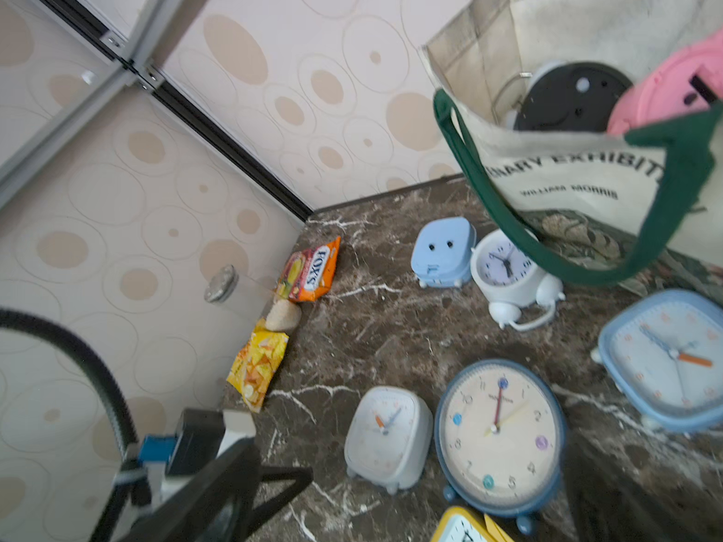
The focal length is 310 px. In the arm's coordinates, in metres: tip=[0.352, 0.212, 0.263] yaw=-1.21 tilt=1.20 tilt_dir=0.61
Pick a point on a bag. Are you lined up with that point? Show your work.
Bag: at (708, 203)
Going straight down, the gripper lands at: (572, 509)
Offset right in the picture ≈ 0.138 m
Offset up in the picture ≈ 0.122 m
Picture right, in the arm's axes = (cos(yaw), sin(yaw)) = (cos(-1.21), sin(-1.21)) = (0.353, -0.936)
Picture up, in the arm's axes = (-sin(yaw), cos(yaw)) = (0.936, 0.353)
Move = offset right × picture right + offset up × picture up = 0.138 × (0.353, -0.936) + 0.122 × (0.936, 0.353) = (0.163, -0.086) m
Target = tip + move = (0.352, 0.212) + (0.163, -0.086) = (0.515, 0.126) m
Distance to move = √(0.163² + (-0.086)²) = 0.184 m
Lined up (within 0.02 m)? 0.184 ≥ 0.02, so no
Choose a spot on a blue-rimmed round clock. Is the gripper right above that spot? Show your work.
Blue-rimmed round clock: at (501, 431)
Going straight down, the gripper lands at: (572, 509)
Offset right in the picture ≈ -0.040 m
Offset up in the picture ≈ 0.056 m
Picture right, in the arm's axes = (cos(yaw), sin(yaw)) = (cos(-1.21), sin(-1.21)) = (0.353, -0.936)
Picture up, in the arm's axes = (-sin(yaw), cos(yaw)) = (0.936, 0.353)
Move = offset right × picture right + offset up × picture up = -0.040 × (0.353, -0.936) + 0.056 × (0.936, 0.353) = (0.038, 0.057) m
Target = tip + move = (0.352, 0.212) + (0.038, 0.057) = (0.390, 0.269) m
Distance to move = √(0.038² + 0.057²) = 0.069 m
Lined up (within 0.02 m)? 0.069 ≥ 0.02, so no
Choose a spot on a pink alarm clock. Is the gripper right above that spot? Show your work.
Pink alarm clock: at (714, 70)
Going straight down, the gripper lands at: (572, 509)
Offset right in the picture ≈ 0.195 m
Offset up in the picture ≈ 0.234 m
Picture right, in the arm's axes = (cos(yaw), sin(yaw)) = (cos(-1.21), sin(-1.21)) = (0.353, -0.936)
Picture up, in the arm's axes = (-sin(yaw), cos(yaw)) = (0.936, 0.353)
Move = offset right × picture right + offset up × picture up = 0.195 × (0.353, -0.936) + 0.234 × (0.936, 0.353) = (0.288, -0.100) m
Target = tip + move = (0.352, 0.212) + (0.288, -0.100) = (0.640, 0.112) m
Distance to move = √(0.288² + (-0.100)²) = 0.305 m
Lined up (within 0.02 m)? 0.305 ≥ 0.02, so no
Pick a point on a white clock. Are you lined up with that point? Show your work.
White clock: at (514, 282)
Going straight down, the gripper lands at: (572, 509)
Offset right in the picture ≈ 0.002 m
Offset up in the picture ≈ 0.199 m
Picture right, in the arm's axes = (cos(yaw), sin(yaw)) = (cos(-1.21), sin(-1.21)) = (0.353, -0.936)
Picture up, in the arm's axes = (-sin(yaw), cos(yaw)) = (0.936, 0.353)
Move = offset right × picture right + offset up × picture up = 0.002 × (0.353, -0.936) + 0.199 × (0.936, 0.353) = (0.187, 0.068) m
Target = tip + move = (0.352, 0.212) + (0.187, 0.068) = (0.539, 0.280) m
Distance to move = √(0.187² + 0.068²) = 0.199 m
Lined up (within 0.02 m)? 0.199 ≥ 0.02, so no
